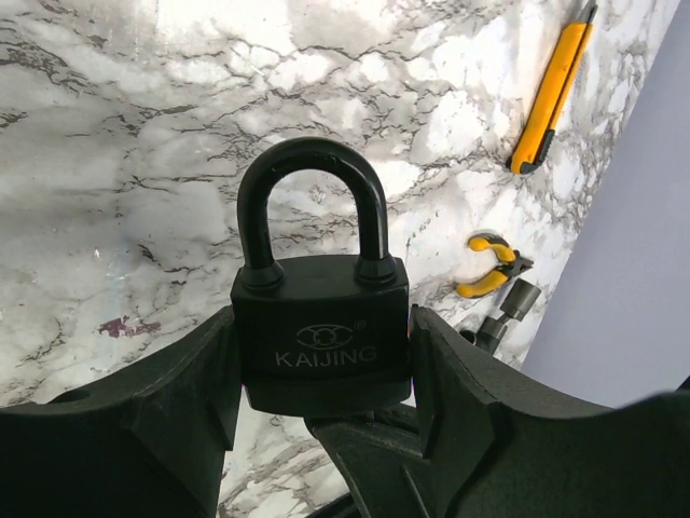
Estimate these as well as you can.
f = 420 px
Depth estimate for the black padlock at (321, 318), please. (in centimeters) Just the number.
12.1

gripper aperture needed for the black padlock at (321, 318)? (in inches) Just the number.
2.0

